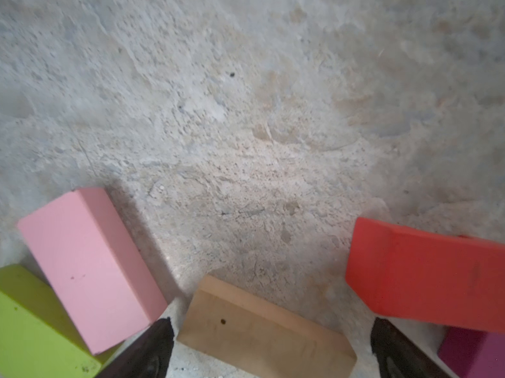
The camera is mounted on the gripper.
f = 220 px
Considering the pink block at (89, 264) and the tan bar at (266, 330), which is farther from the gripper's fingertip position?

pink block

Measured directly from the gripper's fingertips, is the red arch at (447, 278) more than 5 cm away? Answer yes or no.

yes

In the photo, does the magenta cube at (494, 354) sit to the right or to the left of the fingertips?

right

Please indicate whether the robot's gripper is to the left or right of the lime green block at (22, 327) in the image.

right

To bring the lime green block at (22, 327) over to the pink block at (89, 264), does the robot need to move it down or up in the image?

up

